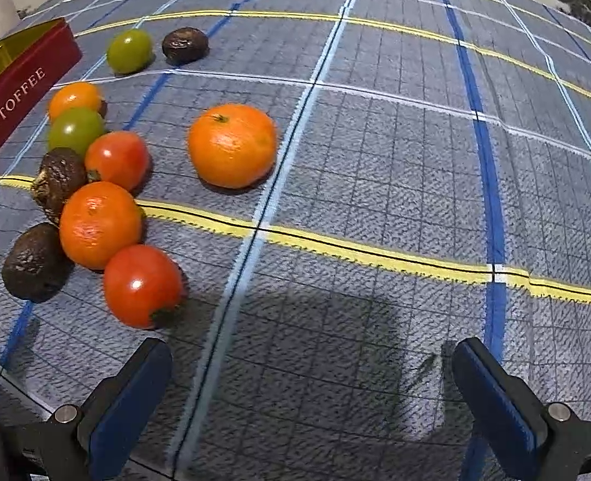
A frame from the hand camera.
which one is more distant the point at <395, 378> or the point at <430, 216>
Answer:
The point at <430, 216> is further away.
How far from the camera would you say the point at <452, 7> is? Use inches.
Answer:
Close to 10.9 inches.
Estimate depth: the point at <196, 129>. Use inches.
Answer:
Looks like 5.4 inches.
